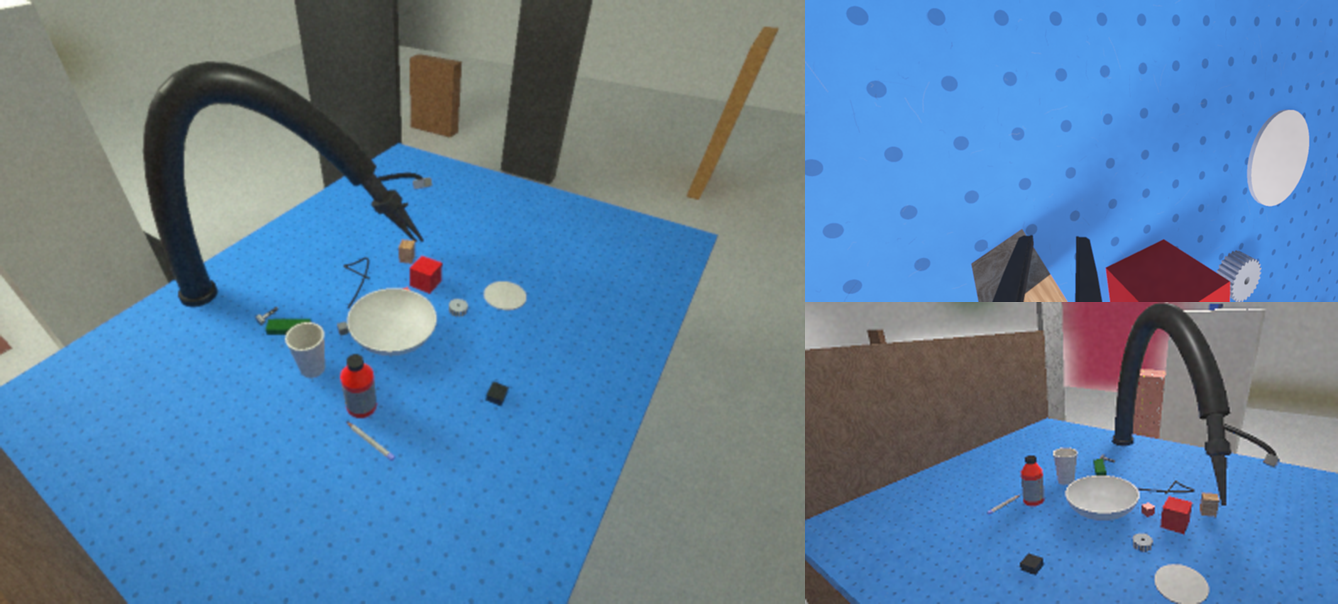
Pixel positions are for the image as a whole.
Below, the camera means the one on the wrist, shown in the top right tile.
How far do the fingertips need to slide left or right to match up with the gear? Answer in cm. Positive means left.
-16.5

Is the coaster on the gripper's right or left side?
right

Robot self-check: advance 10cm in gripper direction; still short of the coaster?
yes

